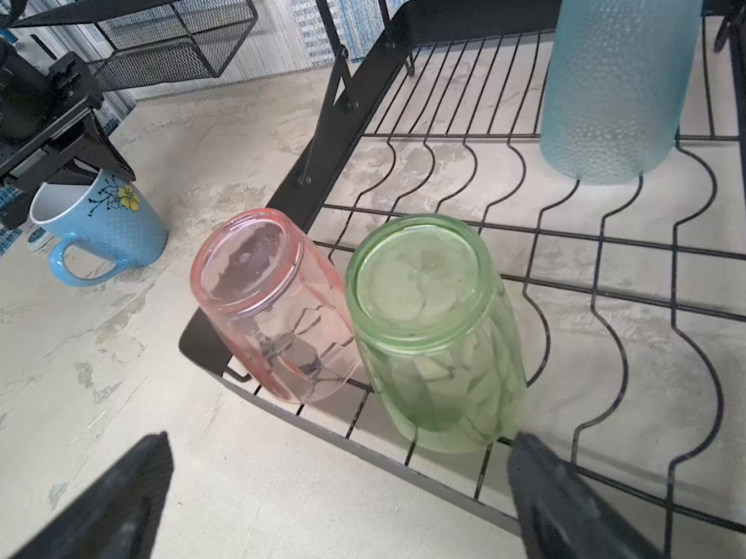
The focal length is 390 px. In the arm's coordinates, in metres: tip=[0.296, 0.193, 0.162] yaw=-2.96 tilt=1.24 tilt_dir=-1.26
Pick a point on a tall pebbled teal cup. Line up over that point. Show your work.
Tall pebbled teal cup: pixel (632, 0)
Where the gripper would land: (440, 550)
Offset right in the picture ≈ 0.150 m
Offset up in the picture ≈ 0.187 m
Picture right, in the arm's axes = (cos(yaw), sin(yaw)) = (cos(-2.96), sin(-2.96)) = (-0.984, -0.181)
Picture up, in the arm's axes = (-sin(yaw), cos(yaw)) = (0.181, -0.984)
Move = offset right · picture right + offset up · picture up = 0.150 · (-0.984, -0.181) + 0.187 · (0.181, -0.984) = (-0.114, -0.211) m
New position = tip + move = (0.296, 0.193) + (-0.114, -0.211) = (0.182, -0.018) m
Length of the move = √((-0.114)² + (-0.211)²) = 0.240 m
Lined up before moving (within 0.02 m)? 0.240 ≥ 0.02, so no
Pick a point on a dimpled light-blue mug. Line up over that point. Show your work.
Dimpled light-blue mug: pixel (103, 219)
Where the gripper would land: (440, 550)
Offset right in the picture ≈ -0.256 m
Offset up in the picture ≈ 0.230 m
Picture right, in the arm's axes = (cos(yaw), sin(yaw)) = (cos(-2.96), sin(-2.96)) = (-0.984, -0.181)
Picture up, in the arm's axes = (-sin(yaw), cos(yaw)) = (0.181, -0.984)
Move = offset right · picture right + offset up · picture up = -0.256 · (-0.984, -0.181) + 0.230 · (0.181, -0.984) = (0.294, -0.180) m
New position = tip + move = (0.296, 0.193) + (0.294, -0.180) = (0.590, 0.013) m
Length of the move = √(0.294² + (-0.180)²) = 0.345 m
Lined up before moving (within 0.02 m)? 0.345 ≥ 0.02, so no
